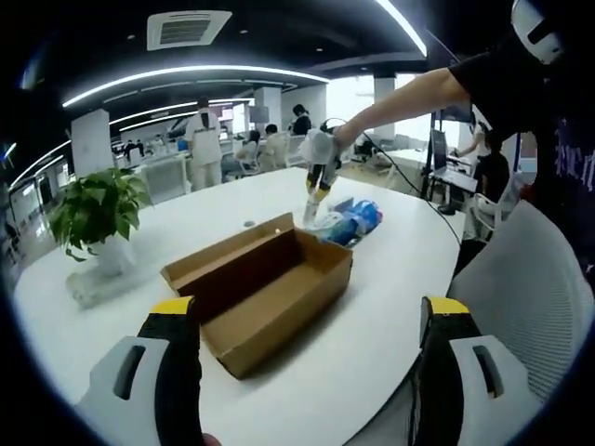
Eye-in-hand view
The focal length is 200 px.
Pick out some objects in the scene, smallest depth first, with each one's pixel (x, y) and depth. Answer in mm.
brown cardboard box: [254, 290], 378 mm
blue plastic package: [343, 232], 509 mm
blue plastic package: [367, 216], 590 mm
laptop: [442, 172], 915 mm
gray mesh chair: [293, 157], 3333 mm

